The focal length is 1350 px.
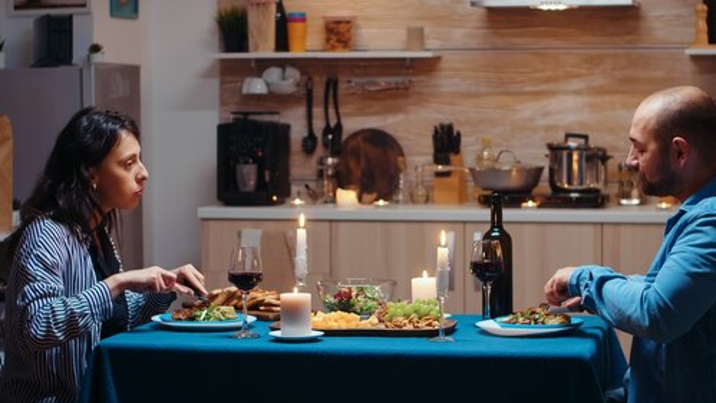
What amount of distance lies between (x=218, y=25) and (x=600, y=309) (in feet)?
12.3

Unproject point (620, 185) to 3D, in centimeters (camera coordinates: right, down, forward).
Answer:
(115, -7, 592)

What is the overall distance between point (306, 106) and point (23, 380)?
342 centimetres

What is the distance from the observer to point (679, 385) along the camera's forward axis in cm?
278

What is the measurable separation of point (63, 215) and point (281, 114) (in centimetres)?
326

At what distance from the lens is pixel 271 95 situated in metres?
6.39

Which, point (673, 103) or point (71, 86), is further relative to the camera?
point (71, 86)

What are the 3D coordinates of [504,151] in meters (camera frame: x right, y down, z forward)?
(0.66, -0.23, 6.13)

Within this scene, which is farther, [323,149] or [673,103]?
[323,149]

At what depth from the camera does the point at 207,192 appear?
21.2ft

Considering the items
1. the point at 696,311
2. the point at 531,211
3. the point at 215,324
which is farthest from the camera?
the point at 531,211

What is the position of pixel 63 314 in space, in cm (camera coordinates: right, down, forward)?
(-64, 25, 295)

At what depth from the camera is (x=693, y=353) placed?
2.76 metres

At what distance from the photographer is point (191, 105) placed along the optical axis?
21.2 feet

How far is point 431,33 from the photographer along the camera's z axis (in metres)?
6.20

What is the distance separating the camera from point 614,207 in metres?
5.79

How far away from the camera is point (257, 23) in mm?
6124

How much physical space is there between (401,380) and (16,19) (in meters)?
3.74

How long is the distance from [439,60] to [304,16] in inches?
25.6

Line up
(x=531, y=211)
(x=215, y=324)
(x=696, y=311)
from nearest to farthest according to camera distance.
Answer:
1. (x=696, y=311)
2. (x=215, y=324)
3. (x=531, y=211)

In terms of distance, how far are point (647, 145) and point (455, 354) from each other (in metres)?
0.62

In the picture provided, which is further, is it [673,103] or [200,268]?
[200,268]

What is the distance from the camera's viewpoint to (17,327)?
2985 millimetres
